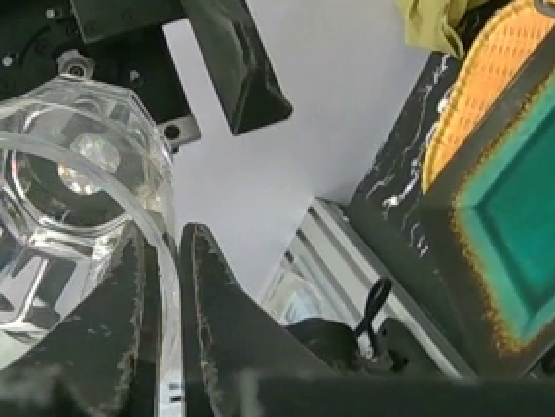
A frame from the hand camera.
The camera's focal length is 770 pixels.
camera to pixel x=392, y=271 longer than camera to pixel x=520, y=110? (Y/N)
Y
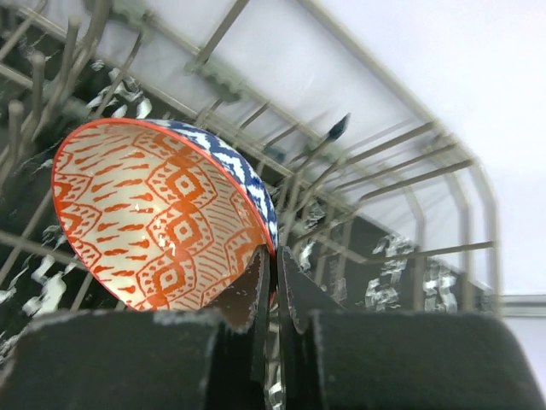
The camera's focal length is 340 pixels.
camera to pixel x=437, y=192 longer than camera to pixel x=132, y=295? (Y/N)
Y
